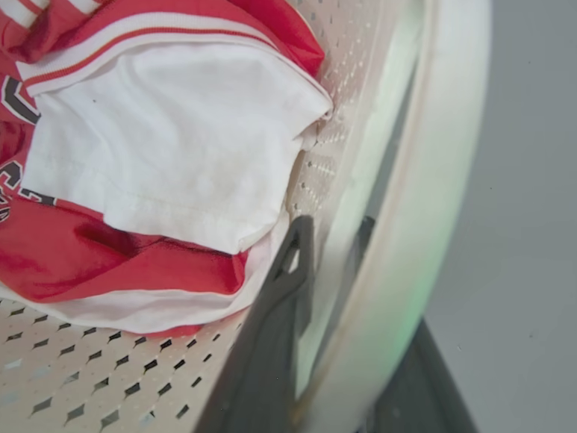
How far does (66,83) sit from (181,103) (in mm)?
60

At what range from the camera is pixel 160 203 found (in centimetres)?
20.8

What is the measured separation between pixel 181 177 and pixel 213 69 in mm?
60

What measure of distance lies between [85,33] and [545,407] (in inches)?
17.04

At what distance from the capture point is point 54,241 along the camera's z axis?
0.677 feet

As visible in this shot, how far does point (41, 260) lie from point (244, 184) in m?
0.114

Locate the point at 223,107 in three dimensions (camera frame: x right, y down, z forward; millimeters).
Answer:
(-36, -60, 205)

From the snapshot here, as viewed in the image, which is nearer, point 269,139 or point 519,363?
point 269,139

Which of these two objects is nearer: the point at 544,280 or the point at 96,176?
the point at 96,176

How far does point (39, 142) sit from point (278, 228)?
128 mm

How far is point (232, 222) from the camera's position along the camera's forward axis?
0.212 meters

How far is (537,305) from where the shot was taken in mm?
293

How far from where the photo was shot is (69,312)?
20.8cm

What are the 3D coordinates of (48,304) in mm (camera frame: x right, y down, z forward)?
(-128, 47, 209)

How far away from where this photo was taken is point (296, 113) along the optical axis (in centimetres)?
20.9

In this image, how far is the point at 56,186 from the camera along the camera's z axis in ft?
0.656

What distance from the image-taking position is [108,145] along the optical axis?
202mm

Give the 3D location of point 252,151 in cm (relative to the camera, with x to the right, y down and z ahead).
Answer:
(-2.0, -3.7, 21.2)

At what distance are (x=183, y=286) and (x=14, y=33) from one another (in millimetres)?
165

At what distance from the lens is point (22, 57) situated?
0.696ft
